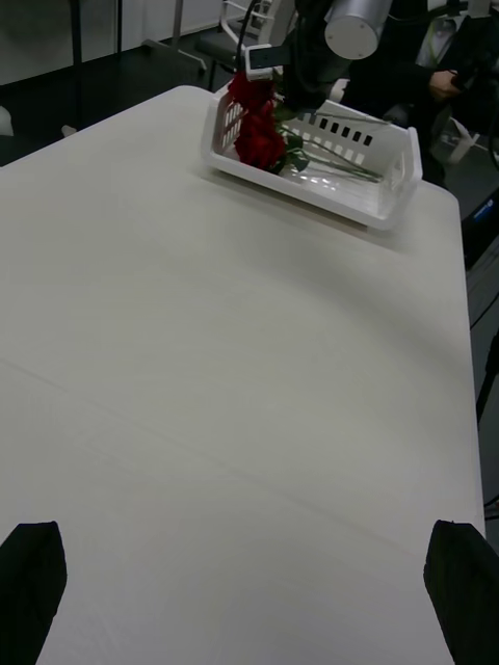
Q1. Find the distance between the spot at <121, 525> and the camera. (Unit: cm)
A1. 32 cm

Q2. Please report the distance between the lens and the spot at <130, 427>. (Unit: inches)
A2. 15 in

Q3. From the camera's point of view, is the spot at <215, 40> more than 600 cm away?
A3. nope

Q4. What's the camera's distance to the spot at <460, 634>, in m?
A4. 0.09 m

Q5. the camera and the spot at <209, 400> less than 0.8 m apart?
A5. yep

